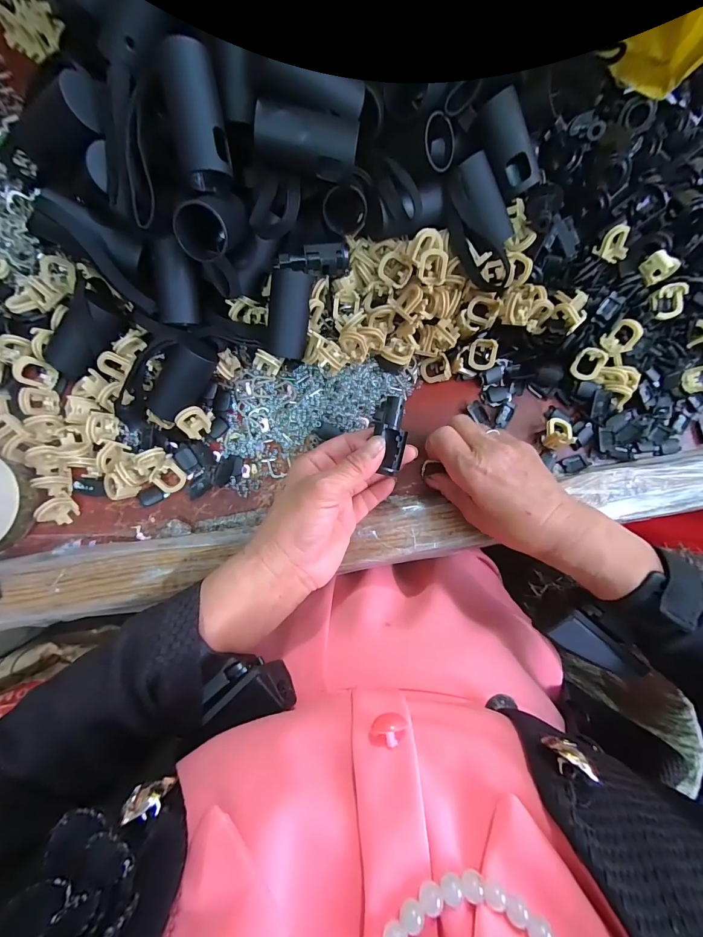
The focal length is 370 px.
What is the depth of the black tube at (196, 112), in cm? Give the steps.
Edge pixels: (179, 34), (209, 191)
Real size ~ 9.4 cm
Apparent size = sqrt((209 - 179)**2 + (191 - 34)**2) = 160 px
Depth = focal length * real size / apparent size = 370 * 9.4 / 160 = 21.7 cm
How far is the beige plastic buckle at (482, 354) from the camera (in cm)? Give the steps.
Edge pixels: (481, 338), (481, 371)
Real size ~ 2.8 cm
Apparent size = 371 - 338 = 33 px
Depth = focal length * real size / apparent size = 370 * 2.8 / 33 = 31.4 cm
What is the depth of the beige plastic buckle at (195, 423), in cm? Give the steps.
Edge pixels: (174, 423), (211, 423)
Real size ~ 3.0 cm
Apparent size = 211 - 174 = 37 px
Depth = focal length * real size / apparent size = 370 * 3.0 / 37 = 30.0 cm
